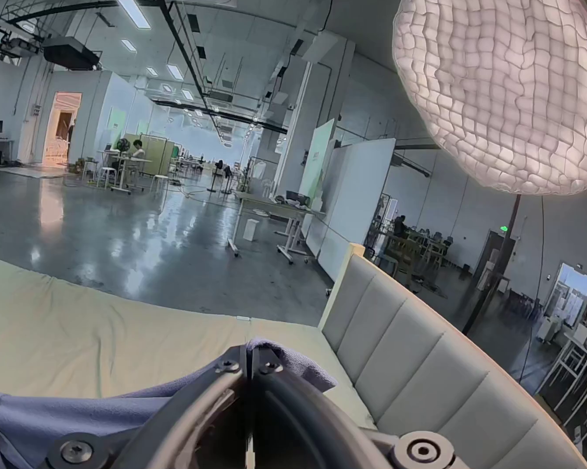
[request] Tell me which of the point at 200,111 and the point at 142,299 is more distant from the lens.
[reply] point at 200,111
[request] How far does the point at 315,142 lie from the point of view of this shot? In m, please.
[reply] 4.28
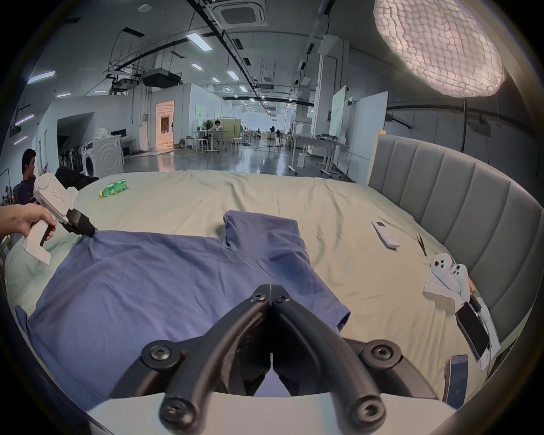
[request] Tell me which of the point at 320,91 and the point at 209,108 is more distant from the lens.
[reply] point at 209,108
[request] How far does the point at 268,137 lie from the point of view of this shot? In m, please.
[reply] 6.34
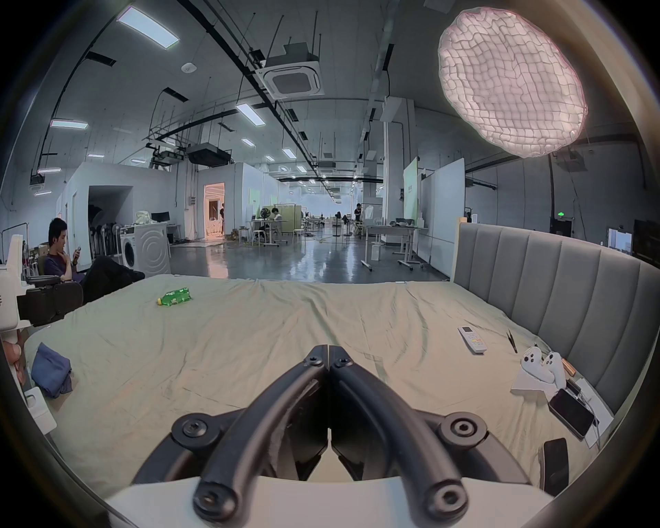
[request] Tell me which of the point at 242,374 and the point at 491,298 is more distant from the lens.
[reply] point at 491,298
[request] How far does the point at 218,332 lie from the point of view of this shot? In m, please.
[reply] 0.52
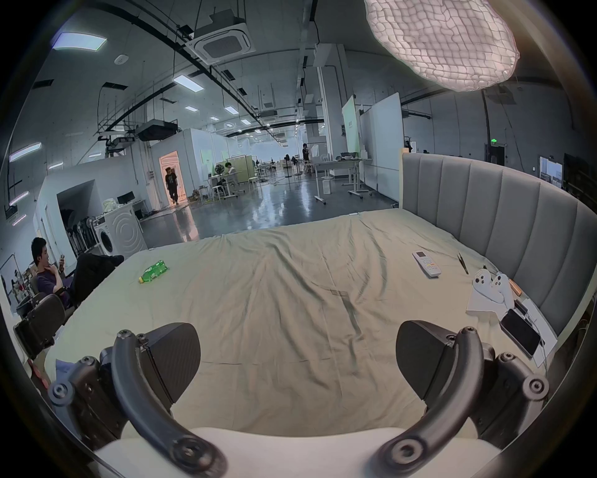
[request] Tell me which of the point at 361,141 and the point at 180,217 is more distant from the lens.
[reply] point at 180,217
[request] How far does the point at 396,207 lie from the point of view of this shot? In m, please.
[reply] 2.44
